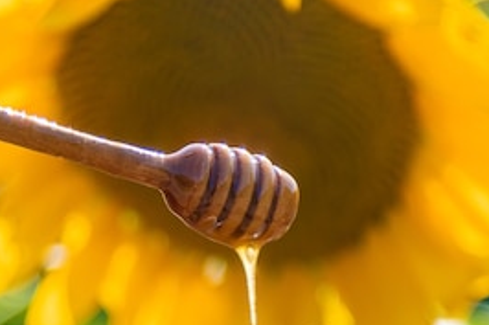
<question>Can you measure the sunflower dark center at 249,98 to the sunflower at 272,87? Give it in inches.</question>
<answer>roughly 0.4 in</answer>
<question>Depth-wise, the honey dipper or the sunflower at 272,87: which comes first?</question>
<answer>the honey dipper</answer>
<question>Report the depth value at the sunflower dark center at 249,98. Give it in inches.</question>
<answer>roughly 42.1 in</answer>
